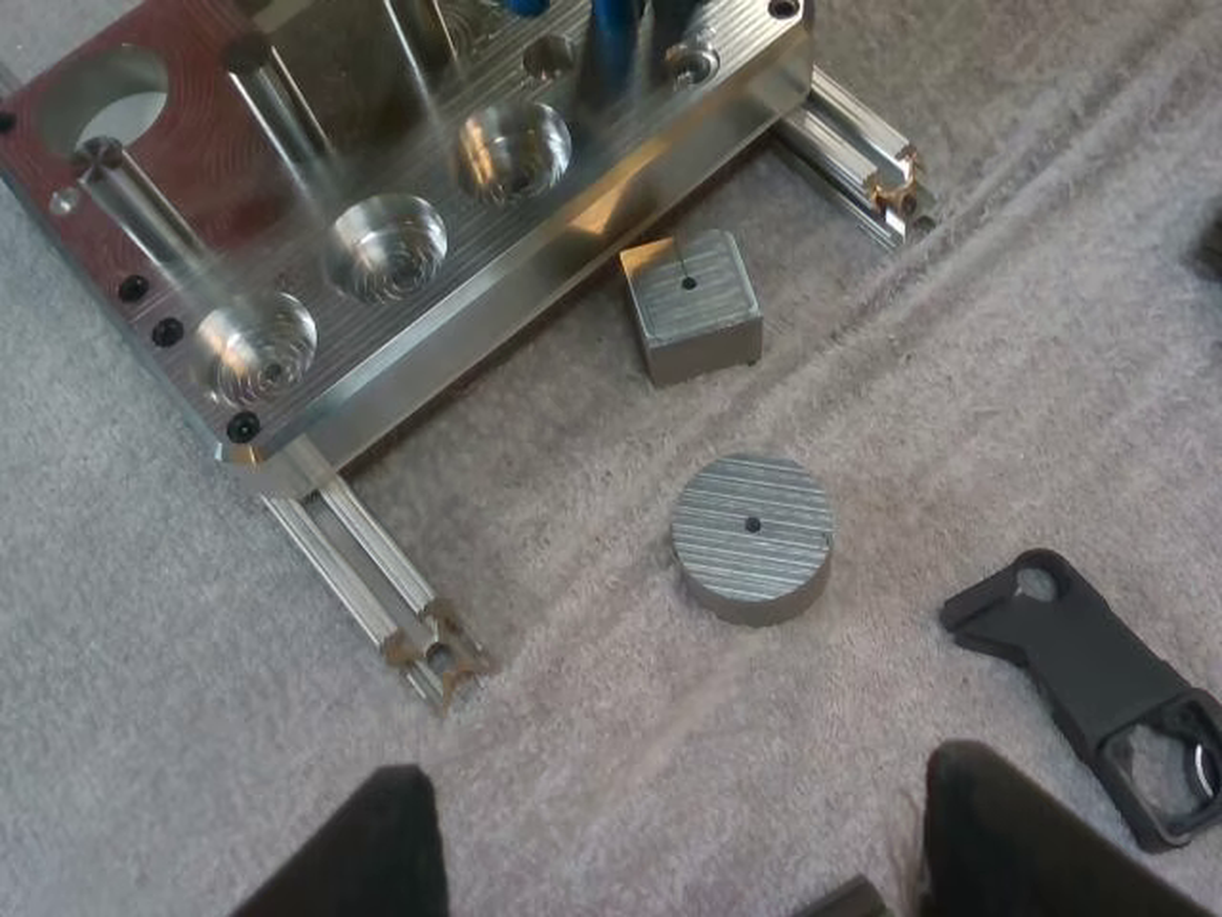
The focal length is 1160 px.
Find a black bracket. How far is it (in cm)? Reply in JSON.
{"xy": [1089, 660], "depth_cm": 34.3}
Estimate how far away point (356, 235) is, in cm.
38.3
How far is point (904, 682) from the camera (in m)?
0.361
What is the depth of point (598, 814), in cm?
35.7
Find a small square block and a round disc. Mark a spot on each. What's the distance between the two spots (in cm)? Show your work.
Small square block: pixel (692, 308), depth ≈ 38.7 cm
Round disc: pixel (755, 541), depth ≈ 35.4 cm
Offset in the image plane ≈ 7.8 cm
Depth offset = 38.7 - 35.4 = 3.3 cm
Distance = √(offset in the image plane² + depth offset²) = √(7.8² + 3.3²) = 8.5 cm
